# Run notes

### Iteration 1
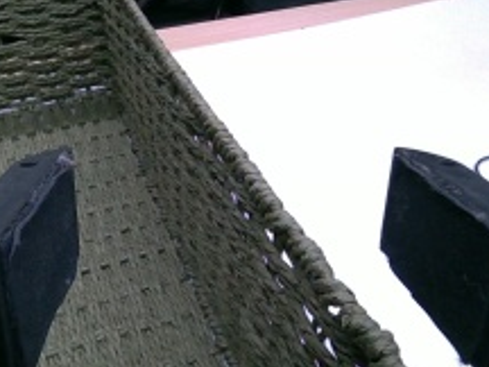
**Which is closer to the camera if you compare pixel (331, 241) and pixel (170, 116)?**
Pixel (170, 116)


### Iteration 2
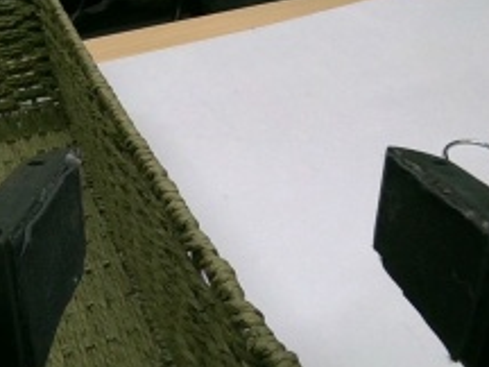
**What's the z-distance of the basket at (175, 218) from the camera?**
160 mm

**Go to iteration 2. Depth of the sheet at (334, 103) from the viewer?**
435 mm

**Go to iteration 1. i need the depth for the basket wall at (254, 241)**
175 mm


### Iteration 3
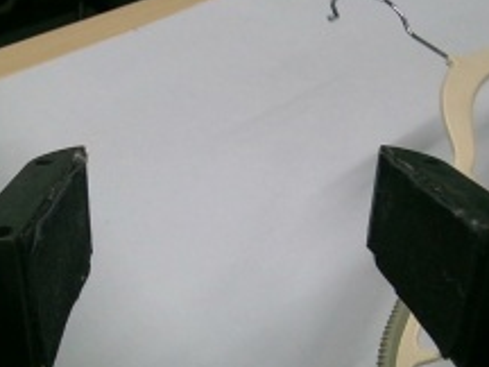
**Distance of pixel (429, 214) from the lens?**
88 mm

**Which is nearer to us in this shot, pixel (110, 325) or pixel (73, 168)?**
Pixel (73, 168)

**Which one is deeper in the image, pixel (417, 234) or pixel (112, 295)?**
Pixel (112, 295)

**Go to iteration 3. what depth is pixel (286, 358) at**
255 mm


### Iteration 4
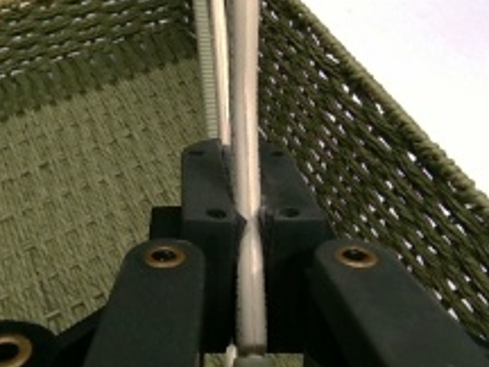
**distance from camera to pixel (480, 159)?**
374 mm

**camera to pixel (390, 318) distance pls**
66 mm

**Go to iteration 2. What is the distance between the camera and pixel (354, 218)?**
329 mm

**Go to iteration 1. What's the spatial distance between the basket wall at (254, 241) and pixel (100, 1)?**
269 mm

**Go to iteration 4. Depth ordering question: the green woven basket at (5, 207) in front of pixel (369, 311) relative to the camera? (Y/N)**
N

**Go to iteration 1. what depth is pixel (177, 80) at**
216 mm

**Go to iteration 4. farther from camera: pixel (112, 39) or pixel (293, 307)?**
Pixel (112, 39)

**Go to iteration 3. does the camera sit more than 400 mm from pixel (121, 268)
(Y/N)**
N

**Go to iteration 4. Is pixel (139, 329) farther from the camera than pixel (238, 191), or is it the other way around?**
Pixel (238, 191)

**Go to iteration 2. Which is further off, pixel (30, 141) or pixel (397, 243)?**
Pixel (30, 141)

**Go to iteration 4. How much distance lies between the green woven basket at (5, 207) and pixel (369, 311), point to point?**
286 mm

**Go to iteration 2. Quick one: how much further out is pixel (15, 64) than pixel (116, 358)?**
129 mm

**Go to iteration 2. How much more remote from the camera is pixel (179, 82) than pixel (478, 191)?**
362 mm

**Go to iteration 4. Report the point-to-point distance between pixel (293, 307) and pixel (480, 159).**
331 mm

